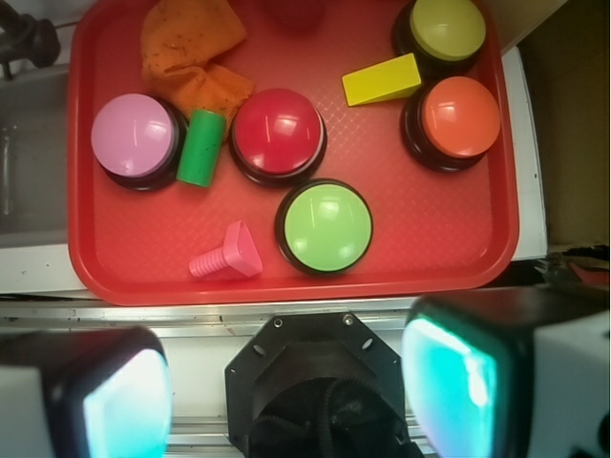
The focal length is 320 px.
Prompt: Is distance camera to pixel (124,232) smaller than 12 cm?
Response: no

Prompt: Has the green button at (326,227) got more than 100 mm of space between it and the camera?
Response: yes

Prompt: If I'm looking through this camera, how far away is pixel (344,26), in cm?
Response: 30.1 cm

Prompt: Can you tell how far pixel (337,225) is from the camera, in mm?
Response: 260 mm

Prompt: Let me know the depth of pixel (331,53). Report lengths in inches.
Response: 11.8 in

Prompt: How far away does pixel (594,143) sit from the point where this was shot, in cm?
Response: 25.9 cm

